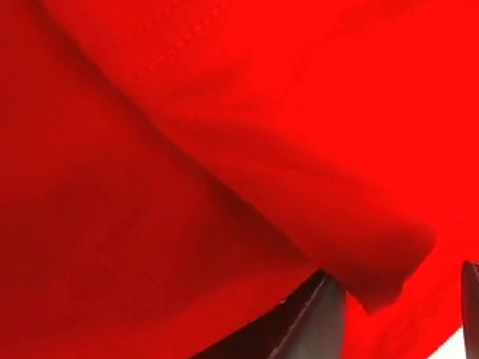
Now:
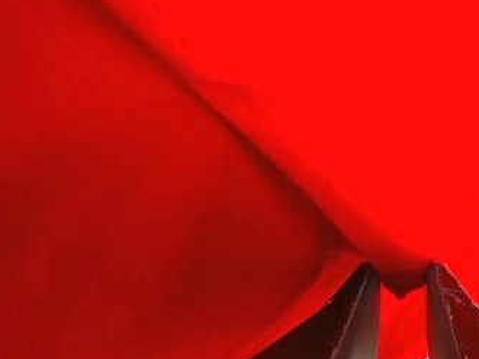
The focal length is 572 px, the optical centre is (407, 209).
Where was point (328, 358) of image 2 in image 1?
on the gripper
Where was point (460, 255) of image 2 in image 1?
[446, 272]
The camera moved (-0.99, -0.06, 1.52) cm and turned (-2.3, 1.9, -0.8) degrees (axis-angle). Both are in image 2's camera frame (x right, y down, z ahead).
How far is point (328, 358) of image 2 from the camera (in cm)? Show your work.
Same point in image 1: it moves with the camera, so can't triangulate
Depth ≈ 8.5 cm
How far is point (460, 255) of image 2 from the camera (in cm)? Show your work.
Same point in image 1: (446, 272)
Lens distortion: small
Corrected for the turn = (446, 272) rotated by (2.3, -1.9, 0.8) degrees = (426, 249)
Disparity in x = 426 - 460 = -34 px
Pixels from centre = 426 - 407 = 19 px
Depth = (focal length × move right - pixels from centre × move ahead) / disparity = (572 × (-0.99) - 19 × 1.52) / (-34) = (-566.28 - 28.88) / (-34) = -595.16 / (-34) = 17.5 cm
